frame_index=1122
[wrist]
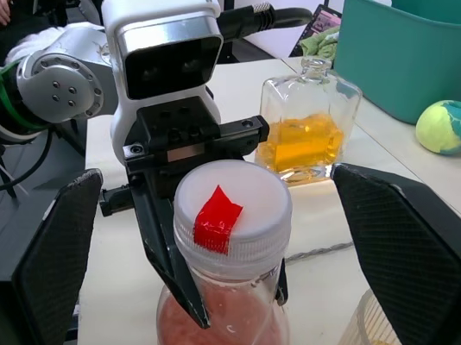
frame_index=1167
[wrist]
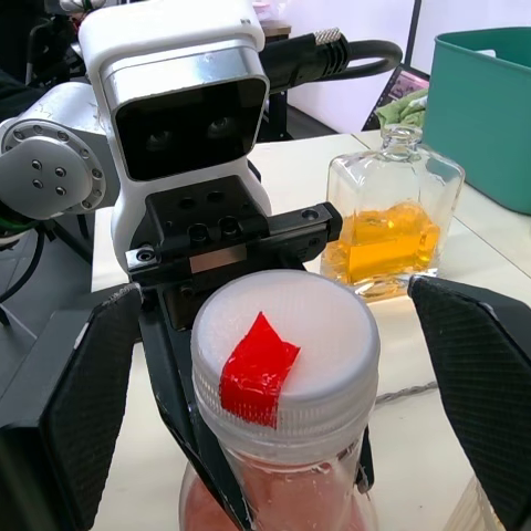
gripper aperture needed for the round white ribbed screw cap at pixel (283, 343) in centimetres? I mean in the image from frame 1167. 3.5
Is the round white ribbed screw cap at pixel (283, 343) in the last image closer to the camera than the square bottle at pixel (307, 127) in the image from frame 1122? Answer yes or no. Yes.
